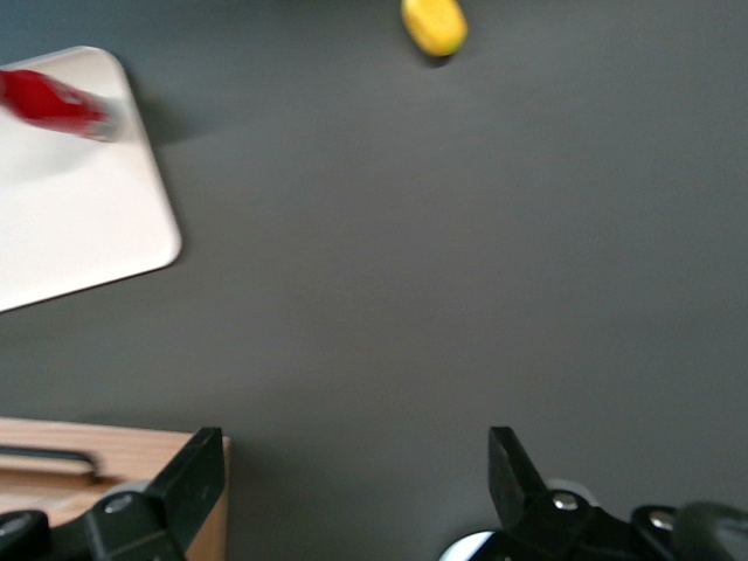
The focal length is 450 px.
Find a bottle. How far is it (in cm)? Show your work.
Position in the image: (53, 101)
Edges: (52, 130), (64, 83)
Apparent span = √((64 − 52)² + (130 − 83)²) = 49 px
Actual span ≈ 4.7 cm
Distance = focal length × actual span / apparent span = 450 × 4.7 / 49 = 43.2 cm
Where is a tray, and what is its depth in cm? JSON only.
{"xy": [83, 222], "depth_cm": 54.8}
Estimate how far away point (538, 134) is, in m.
0.555
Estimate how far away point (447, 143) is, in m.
0.552
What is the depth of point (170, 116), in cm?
53.5
